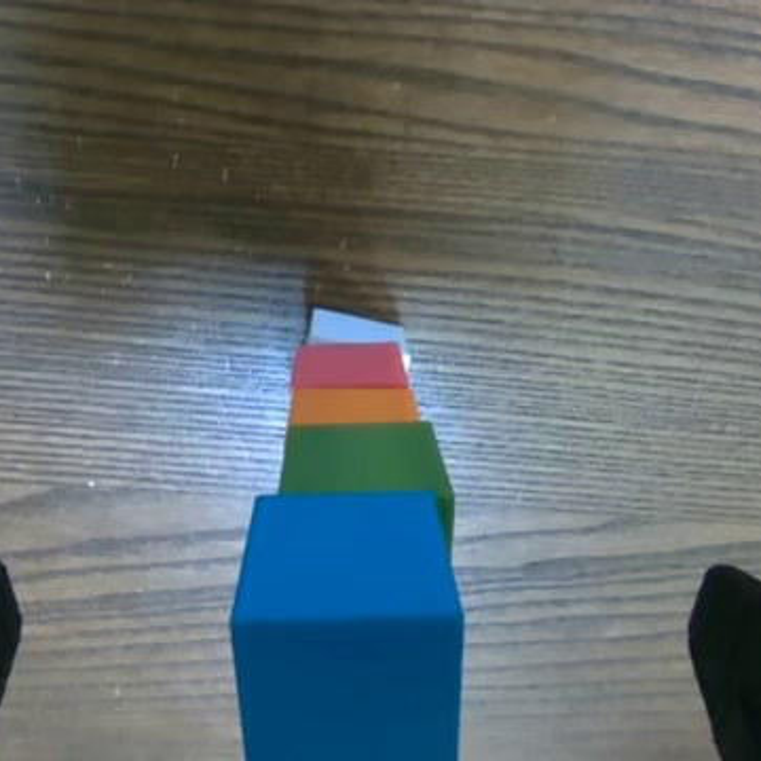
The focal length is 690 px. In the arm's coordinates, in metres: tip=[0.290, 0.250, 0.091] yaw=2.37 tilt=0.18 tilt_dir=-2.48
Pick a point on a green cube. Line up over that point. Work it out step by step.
Green cube: pixel (341, 457)
Going straight down, the gripper lands at: (351, 600)
Error right in the picture ≈ -0.001 m
Error up in the picture ≈ 0.013 m
Picture right, in the arm's axes = (cos(yaw), sin(yaw)) = (cos(2.37), sin(2.37)) = (-0.717, 0.697)
Picture up, in the arm's axes = (-sin(yaw), cos(yaw)) = (-0.697, -0.717)
Move = error right × picture right + error up × picture up = -0.001 × (-0.717, 0.697) + 0.013 × (-0.697, -0.717) = (-0.008, -0.010) m
Target = tip + move = (0.290, 0.250) + (-0.008, -0.010) = (0.282, 0.240) m
Length of the move = √((-0.008)² + (-0.010)²) = 0.013 m
Lined up before the move (within 0.02 m)? 0.013 < 0.02, so yes
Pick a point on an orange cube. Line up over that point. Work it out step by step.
Orange cube: pixel (322, 404)
Going straight down, the gripper lands at: (351, 600)
Error right in the picture ≈ -0.005 m
Error up in the picture ≈ 0.014 m
Picture right, in the arm's axes = (cos(yaw), sin(yaw)) = (cos(2.37), sin(2.37)) = (-0.717, 0.697)
Picture up, in the arm's axes = (-sin(yaw), cos(yaw)) = (-0.697, -0.717)
Move = error right × picture right + error up × picture up = -0.005 × (-0.717, 0.697) + 0.014 × (-0.697, -0.717) = (-0.006, -0.014) m
Target = tip + move = (0.290, 0.250) + (-0.006, -0.014) = (0.284, 0.236) m
Length of the move = √((-0.006)² + (-0.014)²) = 0.015 m
Lined up before the move (within 0.02 m)? 0.015 < 0.02, so yes
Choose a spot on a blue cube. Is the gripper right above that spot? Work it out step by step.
Blue cube: pixel (345, 614)
Going straight down, the gripper lands at: (351, 600)
Error right in the picture ≈ -0.001 m
Error up in the picture ≈ 0.008 m, after correcting for the viewing angle (in raw pixels, the point is below the landing spot)
Picture right, in the arm's axes = (cos(yaw), sin(yaw)) = (cos(2.37), sin(2.37)) = (-0.717, 0.697)
Picture up, in the arm's axes = (-sin(yaw), cos(yaw)) = (-0.697, -0.717)
Move = error right × picture right + error up × picture up = -0.001 × (-0.717, 0.697) + 0.008 × (-0.697, -0.717) = (-0.005, -0.006) m
Target = tip + move = (0.290, 0.250) + (-0.005, -0.006) = (0.285, 0.244) m
Length of the move = √((-0.005)² + (-0.006)²) = 0.008 m
Lined up (within 0.02 m)? 0.008 < 0.02, so yes
